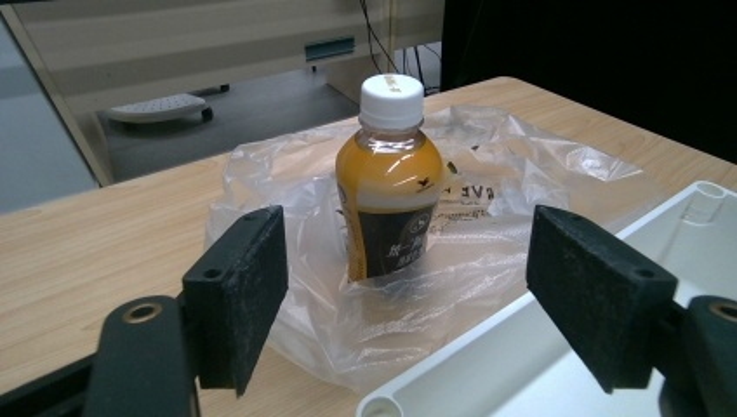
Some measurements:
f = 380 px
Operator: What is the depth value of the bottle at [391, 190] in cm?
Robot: Depth: 18 cm.
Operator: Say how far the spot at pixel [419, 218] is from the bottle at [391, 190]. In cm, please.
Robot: Best guess: 3 cm.
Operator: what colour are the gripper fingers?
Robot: The gripper fingers are black or very dark grey.
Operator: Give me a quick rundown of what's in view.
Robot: A capped drink bottle stands on a crumpled clear plastic bag on a wood-look table, between two dark gripper jaws. Part of a white tray or bin is at the lower right. Behind the table there are some cables, a panel and a dark area.
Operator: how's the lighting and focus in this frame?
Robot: dim indoor light, slightly soft
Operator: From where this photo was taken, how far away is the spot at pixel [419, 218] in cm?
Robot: It's 20 cm away.
